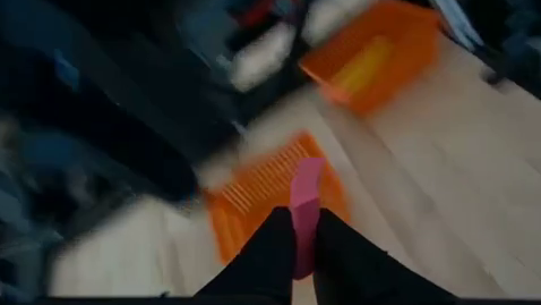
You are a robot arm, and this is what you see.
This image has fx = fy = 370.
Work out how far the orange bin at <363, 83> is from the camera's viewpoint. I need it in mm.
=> approx. 456 mm
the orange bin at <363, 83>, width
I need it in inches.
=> approx. 6.4 in
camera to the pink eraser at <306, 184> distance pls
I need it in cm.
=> approx. 10.1 cm
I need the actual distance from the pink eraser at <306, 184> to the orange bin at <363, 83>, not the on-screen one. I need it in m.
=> approx. 0.386 m
